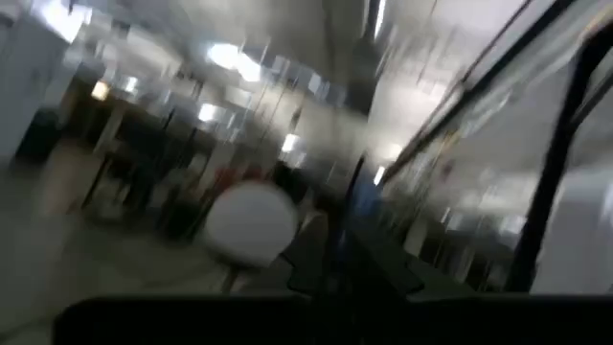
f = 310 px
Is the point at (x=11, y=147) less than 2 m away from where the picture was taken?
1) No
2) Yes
1
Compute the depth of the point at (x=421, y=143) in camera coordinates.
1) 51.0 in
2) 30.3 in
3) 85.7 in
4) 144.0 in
4
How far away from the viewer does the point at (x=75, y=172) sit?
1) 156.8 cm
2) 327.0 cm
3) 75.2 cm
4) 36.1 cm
2
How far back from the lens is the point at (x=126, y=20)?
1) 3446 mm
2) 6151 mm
1
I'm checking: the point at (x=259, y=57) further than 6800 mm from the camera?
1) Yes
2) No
2
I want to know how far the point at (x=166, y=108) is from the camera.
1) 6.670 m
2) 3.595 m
2
